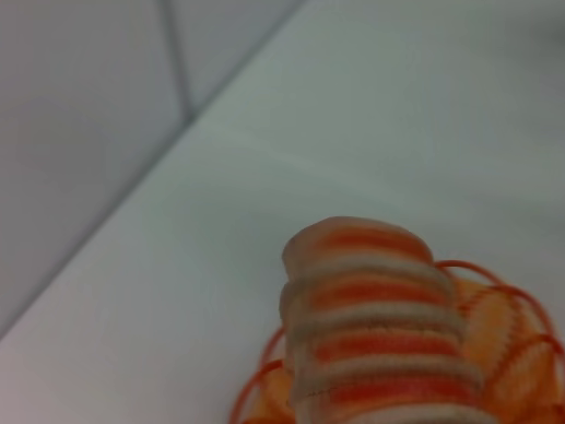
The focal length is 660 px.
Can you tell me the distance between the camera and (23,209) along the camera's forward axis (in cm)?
37.1

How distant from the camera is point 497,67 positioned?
0.506 m

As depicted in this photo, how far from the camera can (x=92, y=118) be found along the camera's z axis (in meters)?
0.395

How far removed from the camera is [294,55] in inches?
21.21

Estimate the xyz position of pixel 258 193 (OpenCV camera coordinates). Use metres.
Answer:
(-0.016, -0.012, 0.445)

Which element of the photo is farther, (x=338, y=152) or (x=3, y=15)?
(x=338, y=152)

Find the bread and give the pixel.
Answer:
[380,350]

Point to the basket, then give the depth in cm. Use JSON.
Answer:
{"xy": [522, 361], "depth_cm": 33.1}

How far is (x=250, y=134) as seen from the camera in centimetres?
48.2

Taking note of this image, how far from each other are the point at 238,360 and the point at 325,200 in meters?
0.124

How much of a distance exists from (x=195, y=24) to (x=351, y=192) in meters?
0.157

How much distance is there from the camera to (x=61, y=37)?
0.349 metres

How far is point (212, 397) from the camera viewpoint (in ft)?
1.164

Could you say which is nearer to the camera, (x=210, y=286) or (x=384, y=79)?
(x=210, y=286)

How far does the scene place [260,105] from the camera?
50.3 cm

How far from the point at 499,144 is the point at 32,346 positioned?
32.3cm

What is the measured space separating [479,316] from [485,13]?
307 millimetres

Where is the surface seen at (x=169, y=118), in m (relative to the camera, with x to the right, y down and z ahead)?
(-0.080, -0.067, 0.469)
